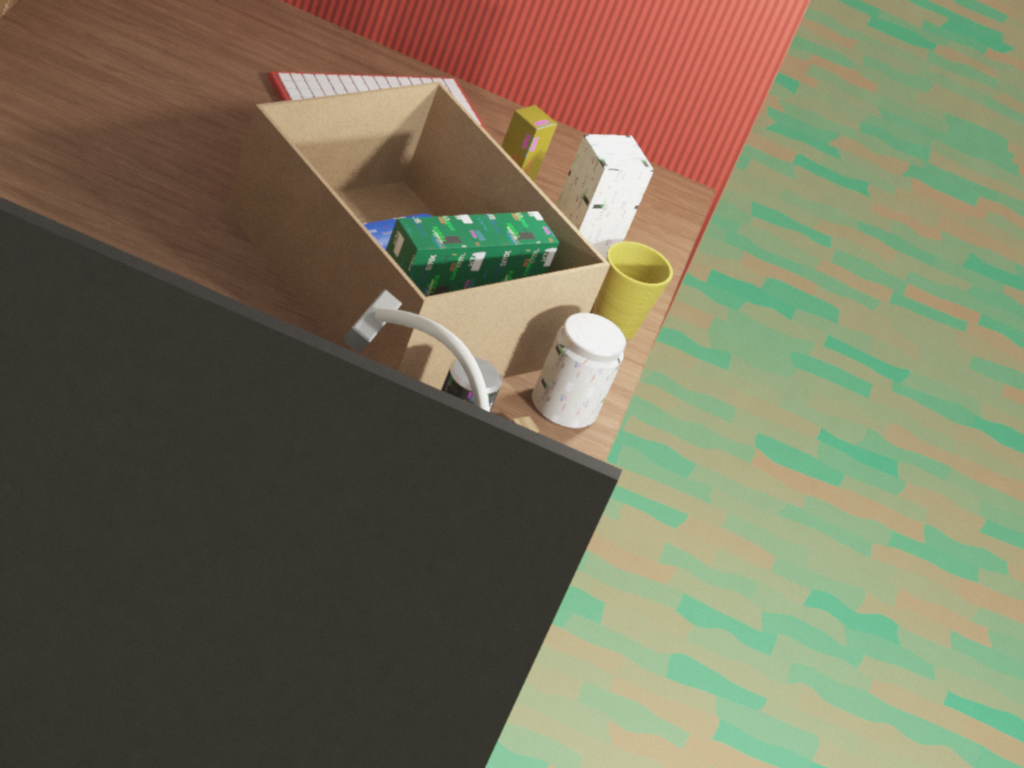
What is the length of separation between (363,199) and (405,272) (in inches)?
13.29

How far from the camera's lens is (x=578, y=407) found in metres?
3.225

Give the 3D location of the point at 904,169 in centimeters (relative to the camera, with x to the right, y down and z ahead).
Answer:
(83.1, -45.4, 539.0)

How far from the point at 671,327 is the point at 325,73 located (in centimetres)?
119.2

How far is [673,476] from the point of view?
4.341 meters

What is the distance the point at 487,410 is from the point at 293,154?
23.01 inches

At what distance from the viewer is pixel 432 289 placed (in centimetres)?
321.5

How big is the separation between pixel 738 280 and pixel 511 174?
1.559 metres

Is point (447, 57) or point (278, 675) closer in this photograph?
point (278, 675)

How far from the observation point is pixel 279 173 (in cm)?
326.4

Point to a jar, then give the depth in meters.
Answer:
[579, 370], 3.189 meters

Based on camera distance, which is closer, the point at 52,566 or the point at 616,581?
the point at 52,566

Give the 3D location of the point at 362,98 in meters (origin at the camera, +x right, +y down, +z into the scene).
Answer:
(-0.199, -0.379, 3.384)

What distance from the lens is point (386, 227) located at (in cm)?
334.0

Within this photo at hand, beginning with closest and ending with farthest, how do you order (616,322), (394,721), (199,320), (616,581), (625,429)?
(199,320), (394,721), (616,322), (616,581), (625,429)

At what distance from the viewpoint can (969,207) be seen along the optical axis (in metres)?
5.355

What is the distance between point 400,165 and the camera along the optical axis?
3.527 m

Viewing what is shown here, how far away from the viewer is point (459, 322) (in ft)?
10.319
